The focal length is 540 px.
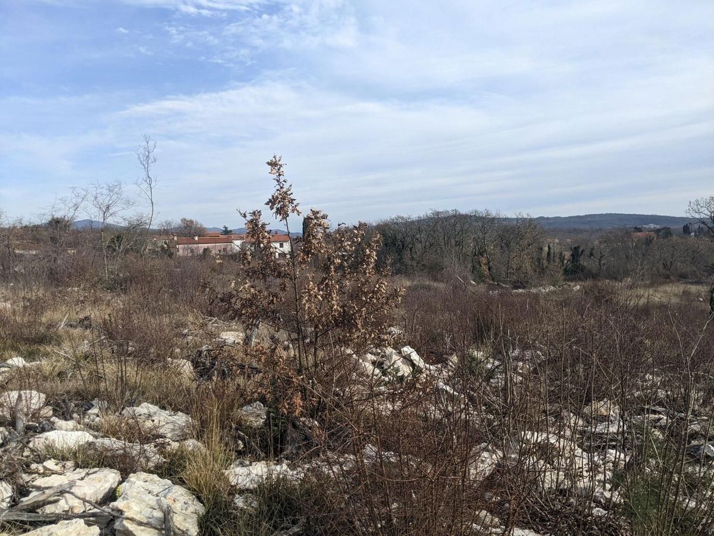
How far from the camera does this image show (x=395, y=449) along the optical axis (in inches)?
108

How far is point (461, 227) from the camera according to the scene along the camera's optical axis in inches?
1124

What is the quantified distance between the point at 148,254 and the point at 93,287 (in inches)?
204

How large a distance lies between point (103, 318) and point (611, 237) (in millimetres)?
37410

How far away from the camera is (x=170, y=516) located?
3.35m

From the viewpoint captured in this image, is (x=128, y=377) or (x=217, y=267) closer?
(x=128, y=377)

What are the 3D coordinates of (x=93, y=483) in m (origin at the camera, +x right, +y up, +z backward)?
(-1.78, -1.45, -3.62)

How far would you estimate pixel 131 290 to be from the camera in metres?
11.8

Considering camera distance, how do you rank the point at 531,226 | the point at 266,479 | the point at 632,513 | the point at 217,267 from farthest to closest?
the point at 531,226, the point at 217,267, the point at 266,479, the point at 632,513

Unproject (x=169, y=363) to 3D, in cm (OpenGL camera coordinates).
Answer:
(-227, -116, -650)

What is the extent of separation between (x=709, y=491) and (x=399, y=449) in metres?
2.44

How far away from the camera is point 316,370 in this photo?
493 cm

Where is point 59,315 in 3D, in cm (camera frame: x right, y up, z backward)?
(-495, -80, -893)

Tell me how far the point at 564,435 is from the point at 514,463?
466mm

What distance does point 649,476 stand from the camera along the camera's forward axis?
130 inches

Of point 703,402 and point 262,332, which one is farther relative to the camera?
point 262,332

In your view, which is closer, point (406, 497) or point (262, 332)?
point (406, 497)

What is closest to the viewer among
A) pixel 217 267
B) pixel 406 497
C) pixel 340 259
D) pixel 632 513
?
pixel 406 497

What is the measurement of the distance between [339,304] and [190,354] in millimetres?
3090

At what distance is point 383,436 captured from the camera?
2822 millimetres

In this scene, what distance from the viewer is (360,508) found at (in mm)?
2797

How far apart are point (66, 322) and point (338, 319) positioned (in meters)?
5.74

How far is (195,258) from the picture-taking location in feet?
53.9
